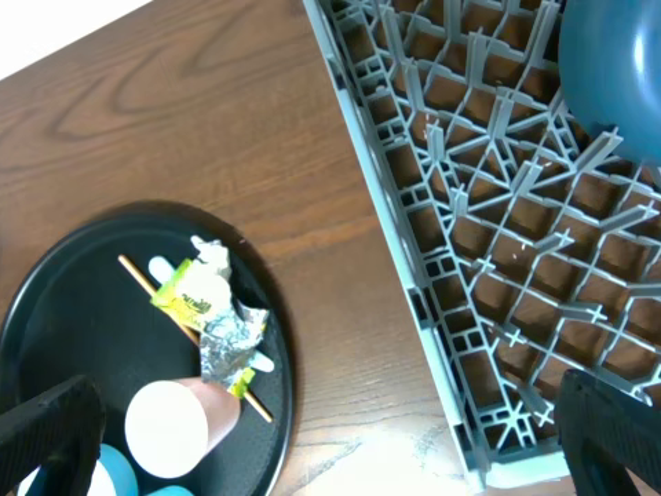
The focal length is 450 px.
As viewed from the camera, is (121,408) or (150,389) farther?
(121,408)

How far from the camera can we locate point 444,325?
1.209ft

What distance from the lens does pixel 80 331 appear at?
1.626 ft

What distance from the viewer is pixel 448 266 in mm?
388

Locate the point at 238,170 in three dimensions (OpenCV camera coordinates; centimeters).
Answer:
(-9.6, -8.2, 46.9)

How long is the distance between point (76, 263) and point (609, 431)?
1.795 ft

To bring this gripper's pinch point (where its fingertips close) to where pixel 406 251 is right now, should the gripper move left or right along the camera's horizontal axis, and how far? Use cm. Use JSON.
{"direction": "right", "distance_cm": 5.8}

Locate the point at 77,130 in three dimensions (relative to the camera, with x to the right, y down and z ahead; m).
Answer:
(-0.303, -0.141, 0.531)

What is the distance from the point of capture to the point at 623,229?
355 mm

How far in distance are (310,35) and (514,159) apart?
244mm

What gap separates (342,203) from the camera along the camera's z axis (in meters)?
0.436

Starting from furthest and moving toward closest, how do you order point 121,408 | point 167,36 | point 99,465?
1. point 167,36
2. point 121,408
3. point 99,465

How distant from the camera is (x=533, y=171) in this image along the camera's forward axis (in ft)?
1.168

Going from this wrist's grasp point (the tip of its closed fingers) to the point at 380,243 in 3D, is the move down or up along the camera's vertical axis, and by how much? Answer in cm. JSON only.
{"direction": "up", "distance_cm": 3.9}

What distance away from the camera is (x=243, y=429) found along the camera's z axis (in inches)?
17.04

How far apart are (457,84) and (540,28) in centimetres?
7.8

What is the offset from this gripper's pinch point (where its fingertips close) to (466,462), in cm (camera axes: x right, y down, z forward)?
(9.5, 11.4, 21.5)

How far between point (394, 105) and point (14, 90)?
1.613 feet

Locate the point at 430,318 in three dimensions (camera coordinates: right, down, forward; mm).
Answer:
(70, 49, 313)

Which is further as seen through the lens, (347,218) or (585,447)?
(347,218)

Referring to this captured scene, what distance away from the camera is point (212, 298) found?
0.416m

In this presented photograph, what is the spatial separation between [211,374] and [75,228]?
0.259 meters

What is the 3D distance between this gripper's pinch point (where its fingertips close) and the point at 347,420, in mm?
343

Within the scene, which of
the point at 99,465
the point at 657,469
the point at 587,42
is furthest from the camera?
the point at 587,42

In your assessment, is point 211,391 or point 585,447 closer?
point 585,447

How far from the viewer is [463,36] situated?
404 millimetres

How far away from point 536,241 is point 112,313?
17.08 inches
